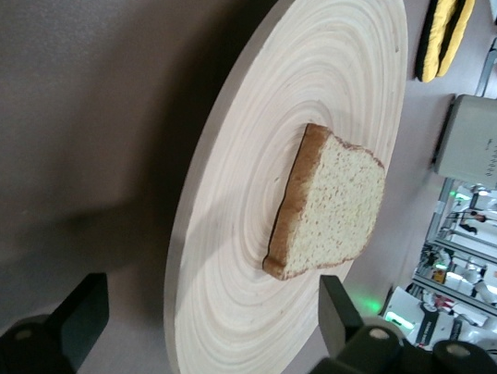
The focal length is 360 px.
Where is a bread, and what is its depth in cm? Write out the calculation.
Location: (330, 206)
Edges: (310, 268), (349, 145)
Size in pixels = sqrt((349 - 310)^2 + (268 - 145)^2) = 129 px
Actual size: about 10.7 cm
Depth = focal length * actual size / size in pixels = 360 * 10.7 / 129 = 29.9 cm
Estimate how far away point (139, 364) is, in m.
0.217
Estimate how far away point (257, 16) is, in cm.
21.2
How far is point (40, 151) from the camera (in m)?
0.132
